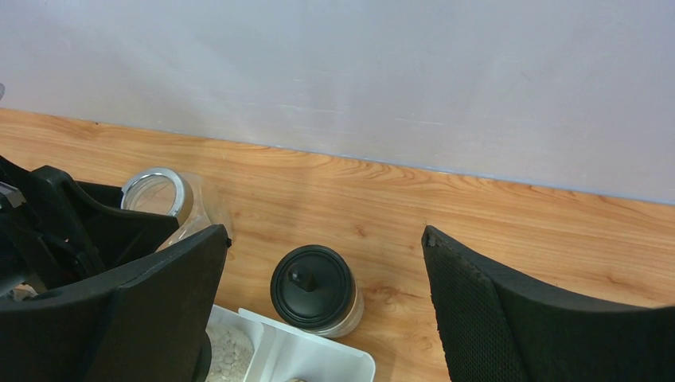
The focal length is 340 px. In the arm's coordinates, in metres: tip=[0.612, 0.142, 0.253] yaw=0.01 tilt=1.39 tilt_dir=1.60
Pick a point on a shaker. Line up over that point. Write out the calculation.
Shaker: at (317, 298)
Where the gripper would land: (348, 293)
Offset right in the image ≈ -0.022 m
Offset up in the image ≈ -0.002 m
Image right, in the arm's axes = (cos(yaw), sin(yaw)) = (cos(0.01), sin(0.01)) = (1.000, 0.010)
Image up, in the arm's axes = (-sin(yaw), cos(yaw)) = (-0.010, 1.000)
Move = offset right × image right + offset up × image up = -0.022 × (1.000, 0.010) + (-0.002) × (-0.010, 1.000) = (-0.022, -0.002) m
New position = tip + move = (0.612, 0.142) + (-0.022, -0.002) = (0.590, 0.140) m
Length of the move = √((-0.022)² + (-0.002)²) = 0.022 m
Lined up before moving (within 0.02 m)? 0.022 ≥ 0.02, so no
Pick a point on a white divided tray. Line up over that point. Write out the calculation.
White divided tray: at (294, 354)
Where the gripper would land: (348, 293)
Offset right in the image ≈ -0.065 m
Offset up in the image ≈ -0.031 m
Image right, in the arm's axes = (cos(yaw), sin(yaw)) = (cos(0.01), sin(0.01)) = (1.000, 0.010)
Image up, in the arm's axes = (-sin(yaw), cos(yaw)) = (-0.010, 1.000)
Move = offset right × image right + offset up × image up = -0.065 × (1.000, 0.010) + (-0.031) × (-0.010, 1.000) = (-0.065, -0.032) m
New position = tip + move = (0.612, 0.142) + (-0.065, -0.032) = (0.547, 0.110) m
Length of the move = √((-0.065)² + (-0.032)²) = 0.072 m
Lined up before moving (within 0.02 m)? 0.072 ≥ 0.02, so no
